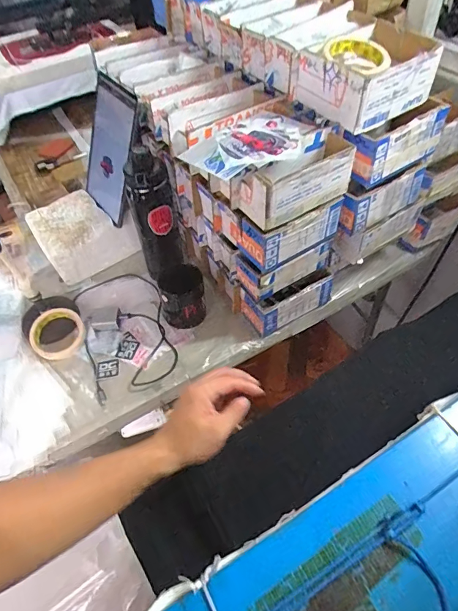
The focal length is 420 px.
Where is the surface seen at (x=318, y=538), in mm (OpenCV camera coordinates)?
(71, 185, 331)

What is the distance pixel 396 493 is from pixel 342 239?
0.518m

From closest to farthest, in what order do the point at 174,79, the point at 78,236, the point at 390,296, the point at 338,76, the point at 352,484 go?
the point at 352,484
the point at 338,76
the point at 174,79
the point at 78,236
the point at 390,296

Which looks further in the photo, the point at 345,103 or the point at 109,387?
the point at 109,387

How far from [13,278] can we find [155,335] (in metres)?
0.363

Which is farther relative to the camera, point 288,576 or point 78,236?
point 78,236

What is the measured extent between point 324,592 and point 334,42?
66.8cm

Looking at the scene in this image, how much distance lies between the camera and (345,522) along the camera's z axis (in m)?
0.338

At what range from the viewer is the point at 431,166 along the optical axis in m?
0.800

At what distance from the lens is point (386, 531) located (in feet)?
1.077

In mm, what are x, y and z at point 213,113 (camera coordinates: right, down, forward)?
(-26, -314, 683)

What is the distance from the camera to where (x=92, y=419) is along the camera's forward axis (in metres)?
0.699

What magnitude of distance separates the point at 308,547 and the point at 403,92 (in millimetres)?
578

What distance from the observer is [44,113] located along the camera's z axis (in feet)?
4.736

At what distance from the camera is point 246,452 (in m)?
0.534

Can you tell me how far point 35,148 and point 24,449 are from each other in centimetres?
123.7

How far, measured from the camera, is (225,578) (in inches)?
12.60

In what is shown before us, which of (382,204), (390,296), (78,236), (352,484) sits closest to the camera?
(352,484)

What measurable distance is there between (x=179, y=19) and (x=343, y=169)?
0.508m

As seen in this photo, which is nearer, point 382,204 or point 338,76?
point 338,76

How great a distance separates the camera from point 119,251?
901 mm

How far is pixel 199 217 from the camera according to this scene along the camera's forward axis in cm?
76.3

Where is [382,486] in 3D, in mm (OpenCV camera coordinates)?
(128, 152, 349)
